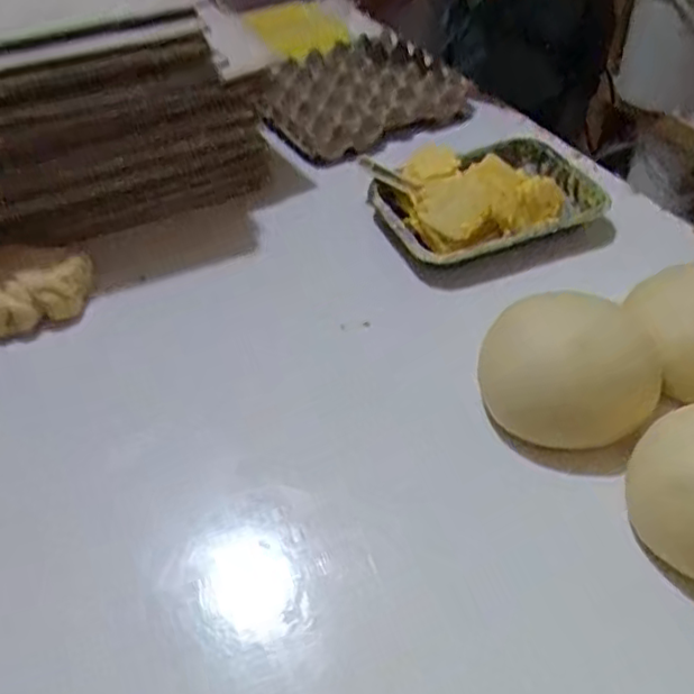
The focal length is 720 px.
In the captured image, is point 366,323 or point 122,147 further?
point 122,147

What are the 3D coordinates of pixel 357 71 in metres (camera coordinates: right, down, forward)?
(0.019, -0.479, 1.244)

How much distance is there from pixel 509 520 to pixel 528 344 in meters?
0.169

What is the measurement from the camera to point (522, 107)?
139.9cm

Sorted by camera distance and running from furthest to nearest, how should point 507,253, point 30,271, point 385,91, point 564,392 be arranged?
1. point 385,91
2. point 507,253
3. point 30,271
4. point 564,392

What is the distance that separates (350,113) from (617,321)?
2.031 ft

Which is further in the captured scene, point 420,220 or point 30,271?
point 420,220

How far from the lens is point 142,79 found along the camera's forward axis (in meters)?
0.810

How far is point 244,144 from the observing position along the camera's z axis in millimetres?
974

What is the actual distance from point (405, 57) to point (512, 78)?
0.218 m

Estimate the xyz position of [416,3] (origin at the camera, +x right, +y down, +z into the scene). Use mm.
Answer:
(123, -609, 1271)

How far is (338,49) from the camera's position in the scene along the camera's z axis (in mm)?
1279

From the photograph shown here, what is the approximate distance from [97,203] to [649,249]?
0.711 meters

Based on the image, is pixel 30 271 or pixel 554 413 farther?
pixel 30 271

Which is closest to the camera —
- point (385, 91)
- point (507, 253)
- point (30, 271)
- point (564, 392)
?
point (564, 392)

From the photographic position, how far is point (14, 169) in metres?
0.844

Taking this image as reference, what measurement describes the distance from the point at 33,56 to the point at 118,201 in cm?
23.7

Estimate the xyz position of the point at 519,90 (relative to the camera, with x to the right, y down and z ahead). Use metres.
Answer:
(0.331, -0.492, 1.373)

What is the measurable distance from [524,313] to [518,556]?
0.753ft

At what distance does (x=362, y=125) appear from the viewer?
1.079 meters

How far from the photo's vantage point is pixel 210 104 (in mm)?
894

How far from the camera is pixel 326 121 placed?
1.100 meters

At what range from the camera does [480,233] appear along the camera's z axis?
857 mm
